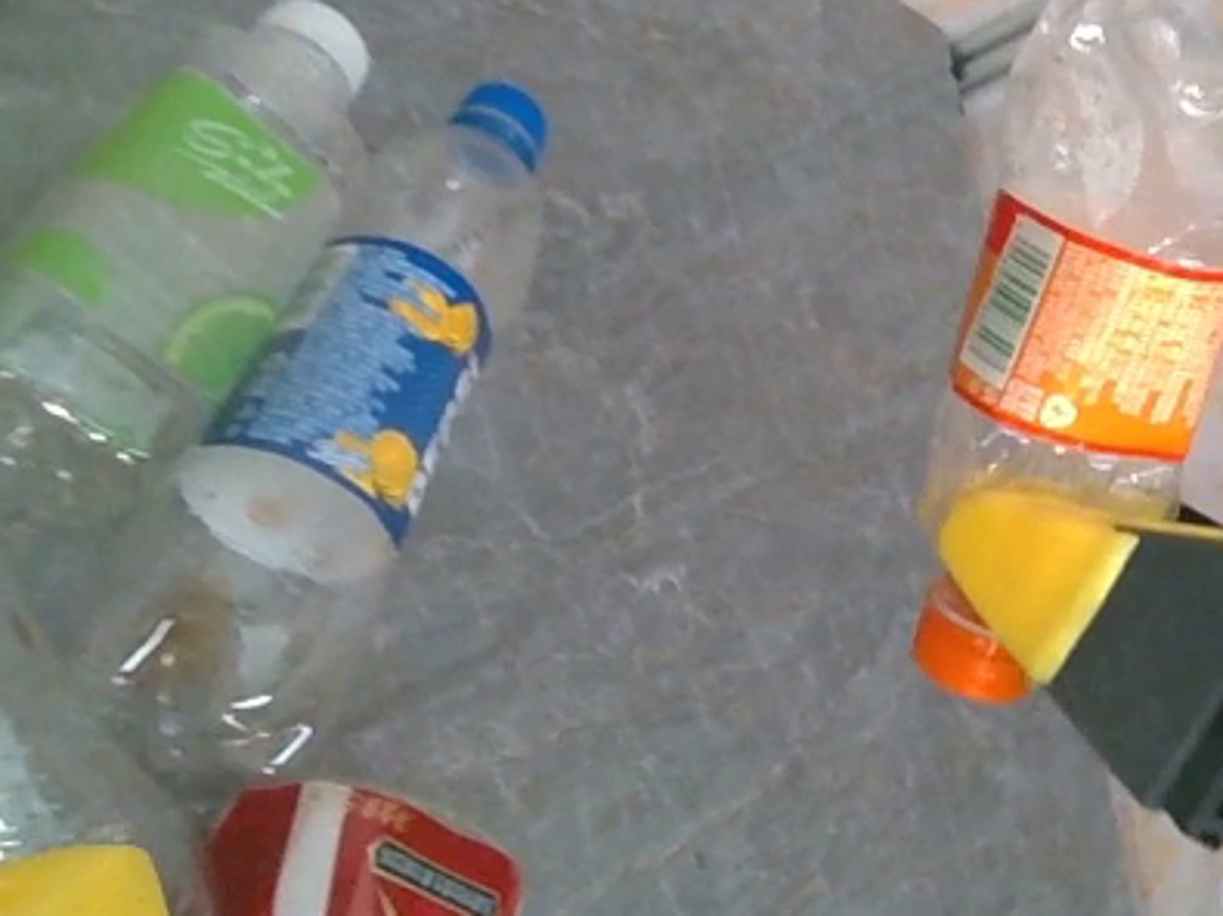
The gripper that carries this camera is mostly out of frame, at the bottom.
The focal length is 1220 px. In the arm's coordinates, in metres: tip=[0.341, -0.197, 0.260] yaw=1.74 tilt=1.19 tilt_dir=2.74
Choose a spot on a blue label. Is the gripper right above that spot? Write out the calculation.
Blue label: at (351, 391)
Going straight down, the gripper lands: left of the picture
Error right in the picture ~ 0.067 m
Error up in the picture ~ 0.138 m
Picture right, in the arm's axes = (cos(yaw), sin(yaw)) = (cos(1.74), sin(1.74)) = (-0.168, 0.986)
Picture up, in the arm's axes = (-sin(yaw), cos(yaw)) = (-0.986, -0.168)
Move = error right * picture right + error up * picture up = 0.067 * (-0.168, 0.986) + 0.138 * (-0.986, -0.168) = (-0.147, 0.043) m
New position = tip + move = (0.341, -0.197) + (-0.147, 0.043) = (0.194, -0.154) m
Length of the move = sqrt((-0.147)**2 + 0.043**2) = 0.153 m
Lined up (within 0.02 m)? 0.153 >= 0.02, so no
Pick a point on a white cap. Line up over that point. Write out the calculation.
White cap: at (323, 26)
Going straight down, the gripper lands: left of the picture
Error right in the picture ~ 0.047 m
Error up in the picture ~ 0.252 m
Picture right, in the arm's axes = (cos(yaw), sin(yaw)) = (cos(1.74), sin(1.74)) = (-0.168, 0.986)
Picture up, in the arm's axes = (-sin(yaw), cos(yaw)) = (-0.986, -0.168)
Move = error right * picture right + error up * picture up = 0.047 * (-0.168, 0.986) + 0.252 * (-0.986, -0.168) = (-0.256, 0.004) m
New position = tip + move = (0.341, -0.197) + (-0.256, 0.004) = (0.085, -0.193) m
Length of the move = sqrt((-0.256)**2 + 0.004**2) = 0.256 m
Already lined up (within 0.02 m)? 0.256 >= 0.02, so no
